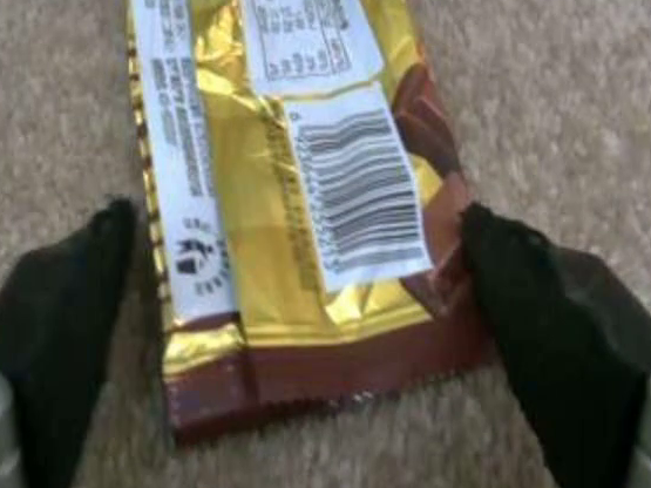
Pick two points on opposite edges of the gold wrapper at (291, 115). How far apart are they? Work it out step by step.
True size: about 7.3 cm
Endpoints: (136, 132), (439, 99)
Size in the image = sqrt((439 - 136)^2 + (132 - 99)^2) = 305 px
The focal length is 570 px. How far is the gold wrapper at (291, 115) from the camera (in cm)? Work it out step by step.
Distance = focal length * true size / size in the image = 570 * 7.3 / 305 = 13.6 cm
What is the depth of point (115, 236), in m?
0.12
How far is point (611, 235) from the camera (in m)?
0.13
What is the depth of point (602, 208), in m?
0.14
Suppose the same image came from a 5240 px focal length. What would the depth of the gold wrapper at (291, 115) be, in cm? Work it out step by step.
Distance = focal length * true size / size in the image = 5240 * 7.3 / 305 = 125.4 cm
